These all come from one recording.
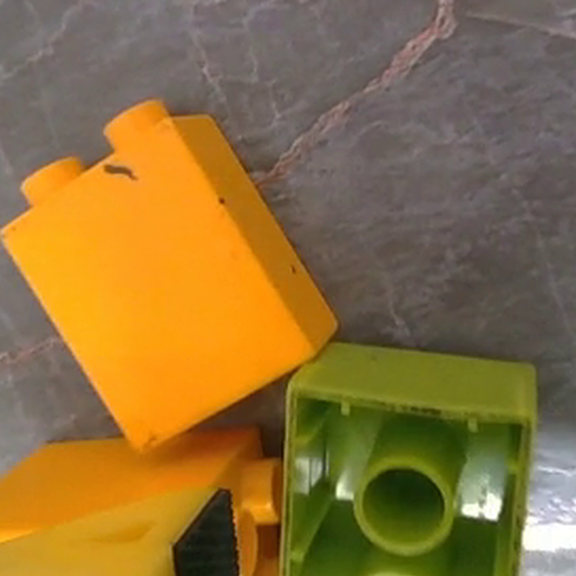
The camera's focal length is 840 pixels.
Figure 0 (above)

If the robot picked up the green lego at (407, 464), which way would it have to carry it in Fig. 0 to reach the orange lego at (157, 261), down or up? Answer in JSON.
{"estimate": "up"}
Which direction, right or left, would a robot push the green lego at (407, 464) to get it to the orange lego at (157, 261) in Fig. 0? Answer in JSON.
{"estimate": "left"}
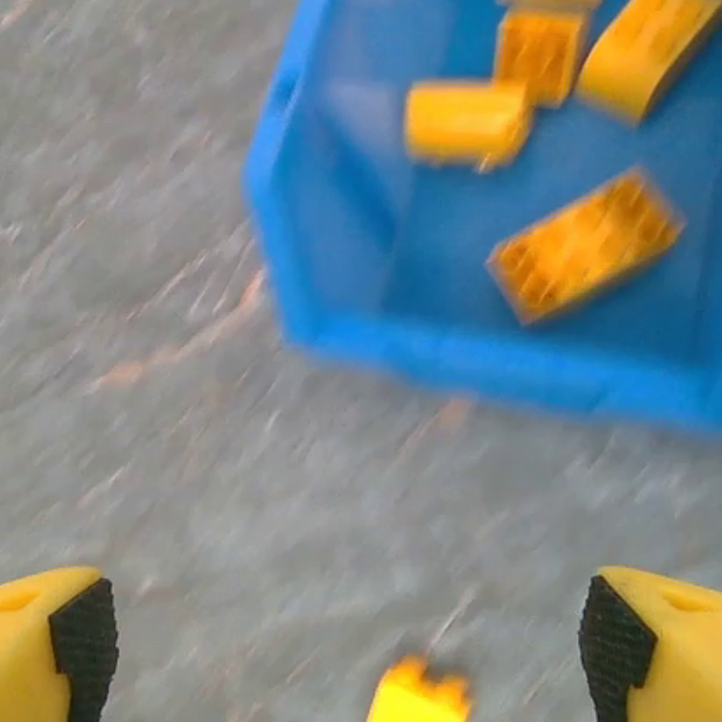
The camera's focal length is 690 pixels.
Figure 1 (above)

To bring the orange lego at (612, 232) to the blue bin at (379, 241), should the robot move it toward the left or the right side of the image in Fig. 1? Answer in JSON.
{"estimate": "left"}
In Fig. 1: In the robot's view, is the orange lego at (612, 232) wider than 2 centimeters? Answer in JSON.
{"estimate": true}
